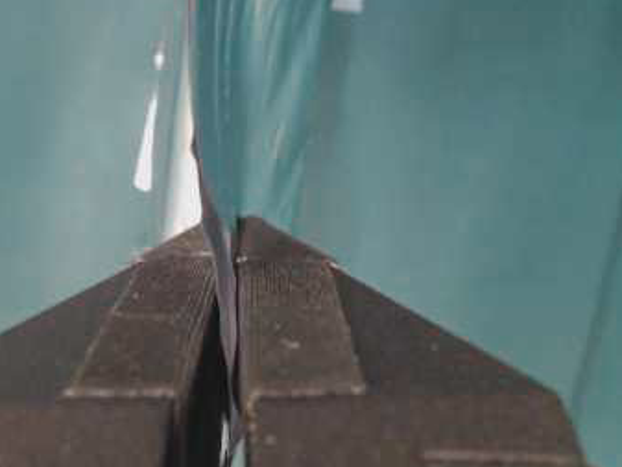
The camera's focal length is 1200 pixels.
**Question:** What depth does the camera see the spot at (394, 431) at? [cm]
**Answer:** 8.5

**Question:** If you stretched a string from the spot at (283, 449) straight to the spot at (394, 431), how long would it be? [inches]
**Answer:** 0.3

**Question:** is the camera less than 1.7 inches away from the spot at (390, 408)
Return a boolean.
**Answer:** False

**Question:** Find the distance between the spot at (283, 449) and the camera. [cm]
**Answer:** 8.5

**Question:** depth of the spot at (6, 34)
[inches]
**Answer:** 10.9

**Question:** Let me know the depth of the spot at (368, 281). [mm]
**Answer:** 324

